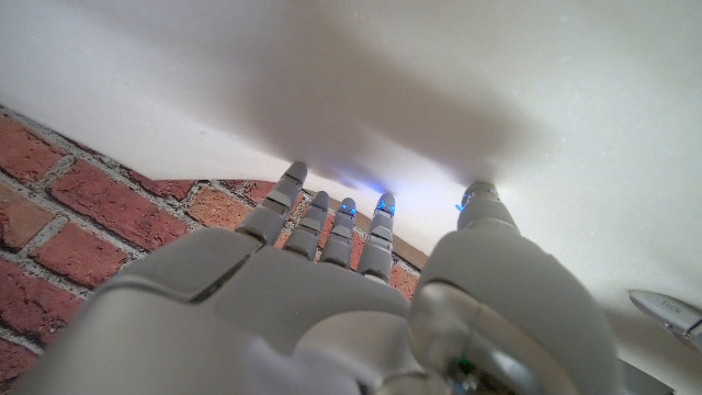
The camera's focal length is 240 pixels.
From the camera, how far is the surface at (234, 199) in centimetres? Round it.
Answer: About 40 cm.
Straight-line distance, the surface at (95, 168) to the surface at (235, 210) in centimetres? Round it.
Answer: About 19 cm.
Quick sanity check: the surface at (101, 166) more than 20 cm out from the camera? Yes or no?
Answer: Yes.
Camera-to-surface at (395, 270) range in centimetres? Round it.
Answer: About 47 cm.
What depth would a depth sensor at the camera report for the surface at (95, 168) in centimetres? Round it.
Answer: About 35 cm.
